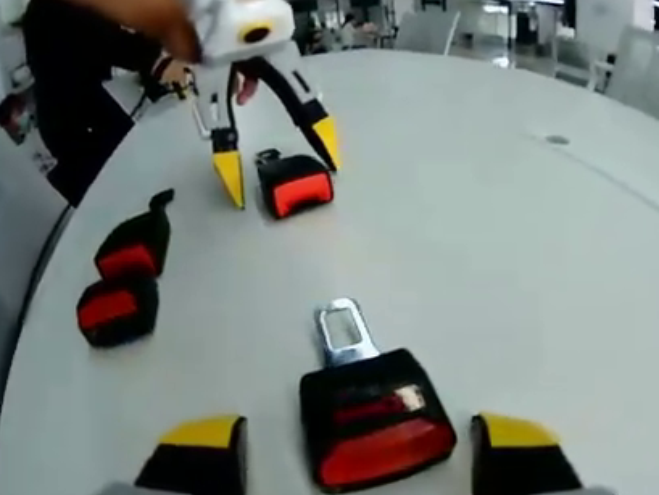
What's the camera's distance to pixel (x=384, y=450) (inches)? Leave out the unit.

3.6

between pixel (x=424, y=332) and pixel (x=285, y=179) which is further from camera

pixel (x=285, y=179)

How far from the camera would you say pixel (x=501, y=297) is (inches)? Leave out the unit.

6.6

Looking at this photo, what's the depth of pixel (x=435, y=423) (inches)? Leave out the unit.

3.7

